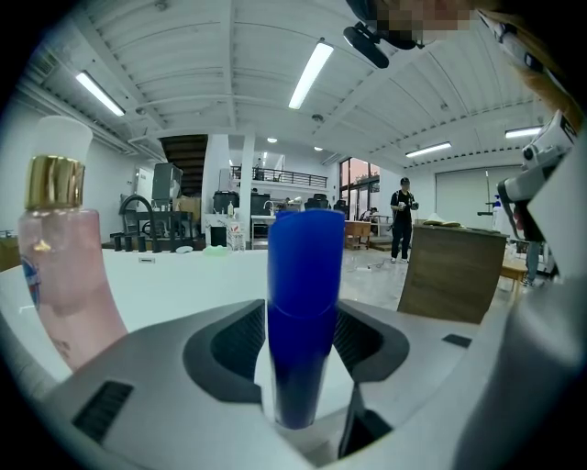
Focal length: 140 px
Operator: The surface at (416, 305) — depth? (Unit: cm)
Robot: around 57.4 cm
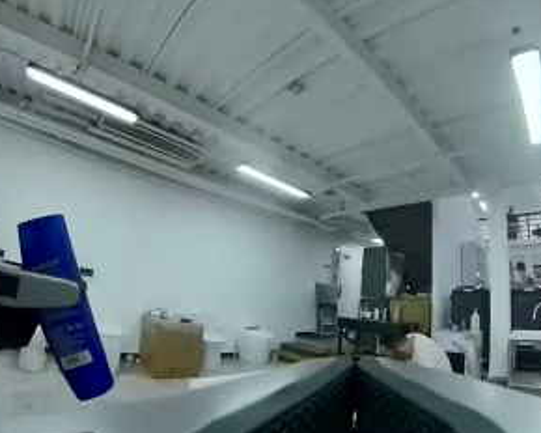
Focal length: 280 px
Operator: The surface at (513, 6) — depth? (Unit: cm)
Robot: around 106.6 cm
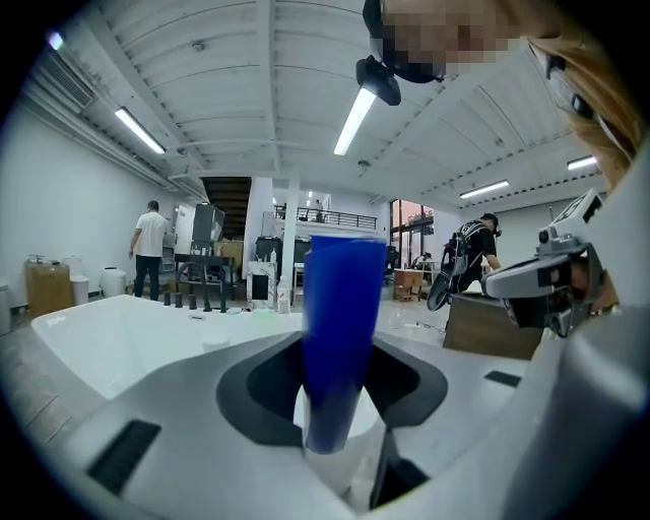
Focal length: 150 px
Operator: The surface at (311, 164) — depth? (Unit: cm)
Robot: around 289.9 cm
